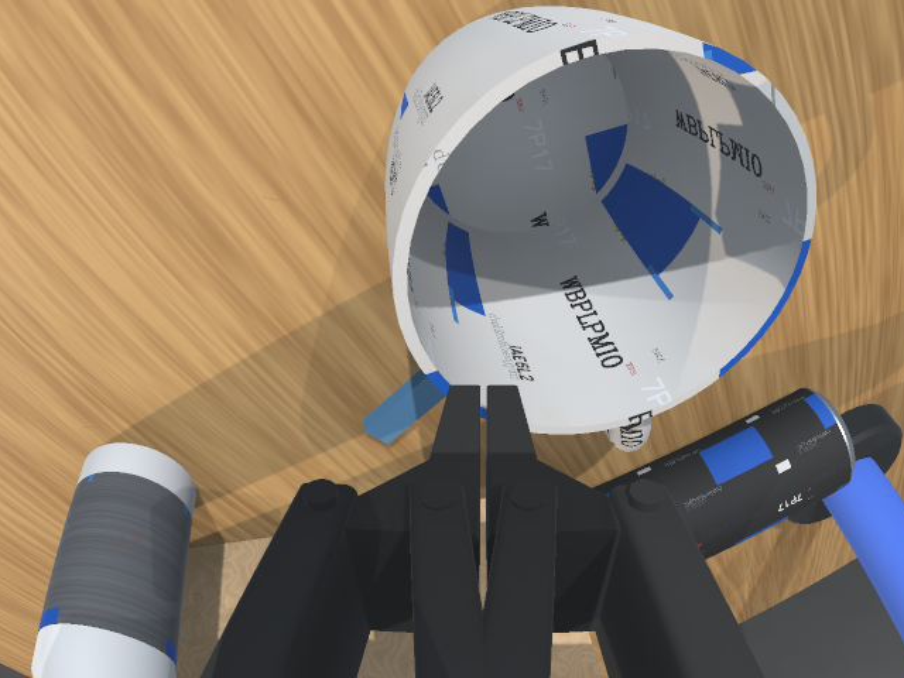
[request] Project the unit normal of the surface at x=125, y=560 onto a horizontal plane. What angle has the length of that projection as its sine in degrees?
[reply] Roughly 90°.
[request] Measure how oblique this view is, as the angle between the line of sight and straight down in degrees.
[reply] Roughly 39°.
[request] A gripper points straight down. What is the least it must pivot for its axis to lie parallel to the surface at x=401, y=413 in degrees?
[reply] Roughly 90°.
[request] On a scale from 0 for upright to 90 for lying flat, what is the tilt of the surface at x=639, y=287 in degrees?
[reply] Roughly 4°.
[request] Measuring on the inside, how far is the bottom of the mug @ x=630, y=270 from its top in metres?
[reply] Roughly 0.074 meters.
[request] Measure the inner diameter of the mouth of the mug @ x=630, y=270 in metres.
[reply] Roughly 0.075 meters.
